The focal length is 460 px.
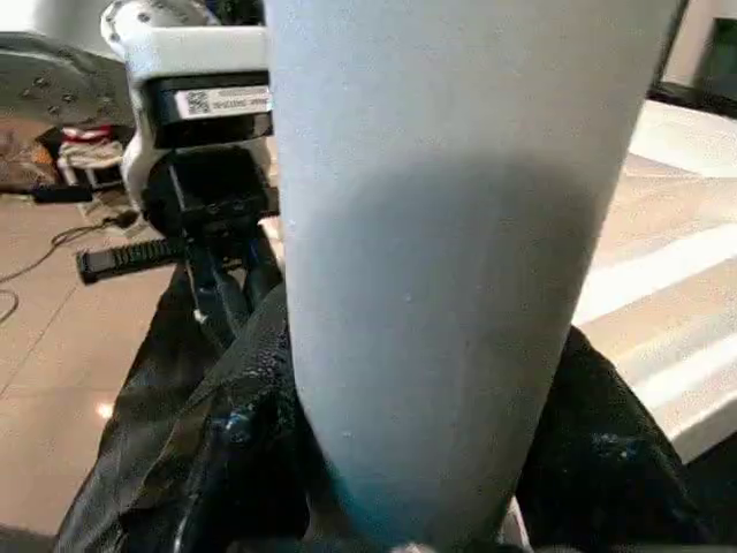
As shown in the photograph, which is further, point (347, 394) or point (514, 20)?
point (347, 394)

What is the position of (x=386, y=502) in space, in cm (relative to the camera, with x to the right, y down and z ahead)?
(0.3, 3.5, 7.1)

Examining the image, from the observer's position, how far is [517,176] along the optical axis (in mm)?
46

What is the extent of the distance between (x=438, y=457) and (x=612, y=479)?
2.3 centimetres

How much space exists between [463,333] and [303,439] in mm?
34

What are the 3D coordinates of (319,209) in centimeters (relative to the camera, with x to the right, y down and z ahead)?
(-0.6, -0.8, 5.3)

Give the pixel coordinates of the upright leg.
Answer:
[462, 230]

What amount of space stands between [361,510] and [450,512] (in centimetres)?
1.4

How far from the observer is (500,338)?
2.23 inches

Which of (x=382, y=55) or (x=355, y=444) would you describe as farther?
(x=355, y=444)

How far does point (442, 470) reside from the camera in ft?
0.217

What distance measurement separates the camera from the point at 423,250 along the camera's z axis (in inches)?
1.99

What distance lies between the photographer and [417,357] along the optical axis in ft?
0.188

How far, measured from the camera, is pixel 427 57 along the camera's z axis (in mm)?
41

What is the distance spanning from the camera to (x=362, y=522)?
74 mm

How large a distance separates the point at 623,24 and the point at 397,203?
0.026 m

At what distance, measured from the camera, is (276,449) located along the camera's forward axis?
6.8 cm
